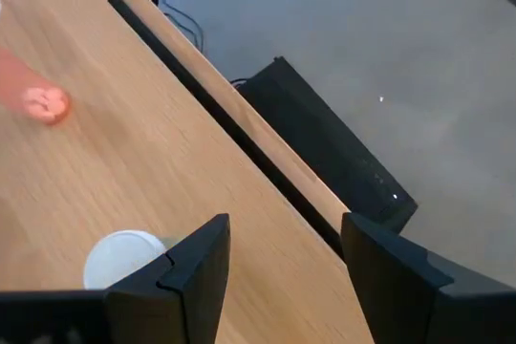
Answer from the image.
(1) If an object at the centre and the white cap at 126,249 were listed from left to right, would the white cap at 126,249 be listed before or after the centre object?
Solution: before
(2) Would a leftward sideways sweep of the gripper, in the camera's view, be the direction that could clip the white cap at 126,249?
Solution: yes
